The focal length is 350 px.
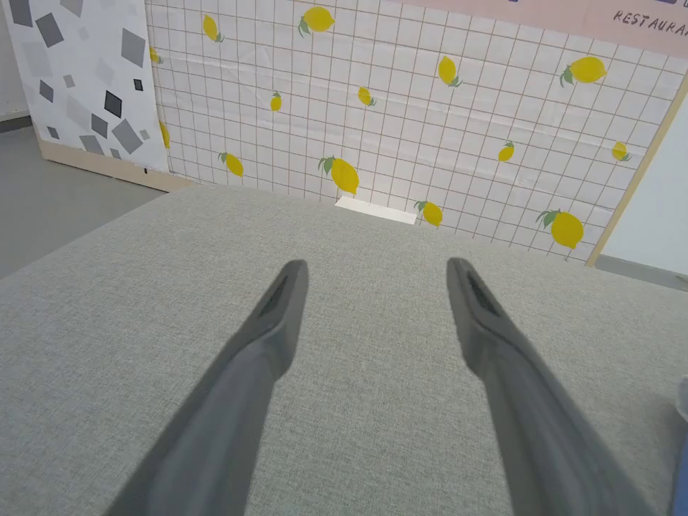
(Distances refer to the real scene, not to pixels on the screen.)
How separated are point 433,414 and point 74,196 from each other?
134.3 centimetres

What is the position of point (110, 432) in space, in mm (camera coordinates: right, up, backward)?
(-126, -94, -194)

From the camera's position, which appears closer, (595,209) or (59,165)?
(595,209)

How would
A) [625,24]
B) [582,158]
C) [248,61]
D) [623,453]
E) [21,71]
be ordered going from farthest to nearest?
[21,71]
[248,61]
[582,158]
[625,24]
[623,453]

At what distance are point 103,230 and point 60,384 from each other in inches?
7.53

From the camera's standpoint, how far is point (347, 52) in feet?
2.64

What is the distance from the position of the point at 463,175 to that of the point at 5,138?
1.92m

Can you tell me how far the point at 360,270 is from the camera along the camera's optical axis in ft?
1.12

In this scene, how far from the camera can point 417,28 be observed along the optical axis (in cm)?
73.6

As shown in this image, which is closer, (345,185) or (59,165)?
(345,185)

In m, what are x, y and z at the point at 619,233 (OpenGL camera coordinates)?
(0.823, 0.072, -0.993)

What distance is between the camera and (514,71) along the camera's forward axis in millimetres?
723

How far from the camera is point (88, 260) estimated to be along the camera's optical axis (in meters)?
0.32

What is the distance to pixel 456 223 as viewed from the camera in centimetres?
94.0

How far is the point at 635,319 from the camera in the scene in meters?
0.32

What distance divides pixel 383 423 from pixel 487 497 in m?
0.07

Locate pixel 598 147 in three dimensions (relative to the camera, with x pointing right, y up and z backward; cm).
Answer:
(57.5, 24.9, -74.6)

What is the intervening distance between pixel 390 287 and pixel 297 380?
13.0cm

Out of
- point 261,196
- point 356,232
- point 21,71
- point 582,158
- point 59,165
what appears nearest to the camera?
point 356,232

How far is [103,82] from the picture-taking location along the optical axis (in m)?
1.04

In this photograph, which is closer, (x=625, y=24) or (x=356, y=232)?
(x=356, y=232)

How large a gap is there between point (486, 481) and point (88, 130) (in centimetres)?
145.5

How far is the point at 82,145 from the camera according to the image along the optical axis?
3.987 feet
